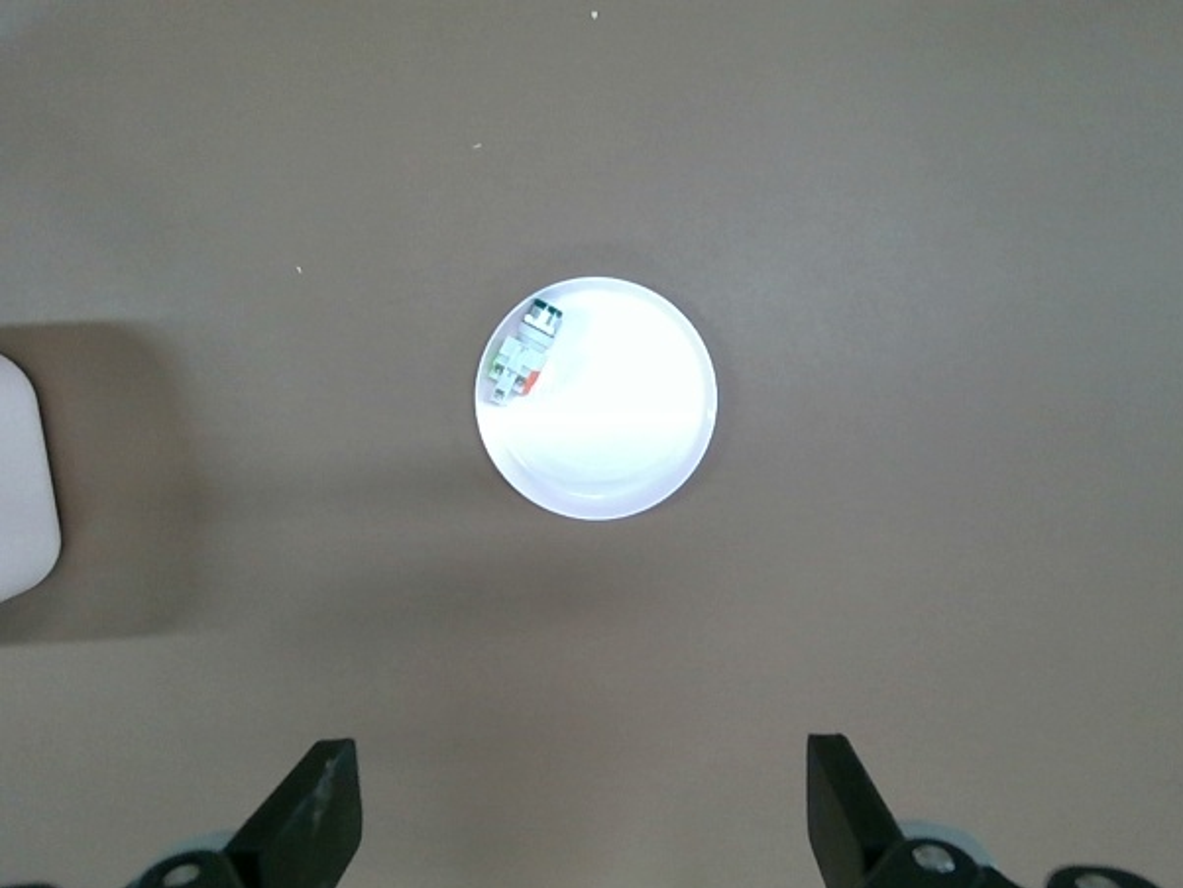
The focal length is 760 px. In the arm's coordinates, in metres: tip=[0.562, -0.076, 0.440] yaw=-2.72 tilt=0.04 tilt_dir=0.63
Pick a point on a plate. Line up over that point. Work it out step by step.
Plate: pixel (610, 433)
Going straight down, the gripper lands at: (634, 481)
Offset right in the picture ≈ -0.019 m
Offset up in the picture ≈ 0.038 m
Picture right, in the arm's axes = (cos(yaw), sin(yaw)) = (cos(-2.72), sin(-2.72)) = (-0.912, -0.409)
Picture up, in the arm's axes = (-sin(yaw), cos(yaw)) = (0.409, -0.912)
Move = offset right × picture right + offset up × picture up = -0.019 × (-0.912, -0.409) + 0.038 × (0.409, -0.912) = (0.033, -0.027) m
Goal = tip + move = (0.562, -0.076) + (0.033, -0.027) = (0.595, -0.103) m
Length of the move = √(0.033² + (-0.027)²) = 0.043 m
Already lined up (within 0.02 m)? 0.043 ≥ 0.02, so no
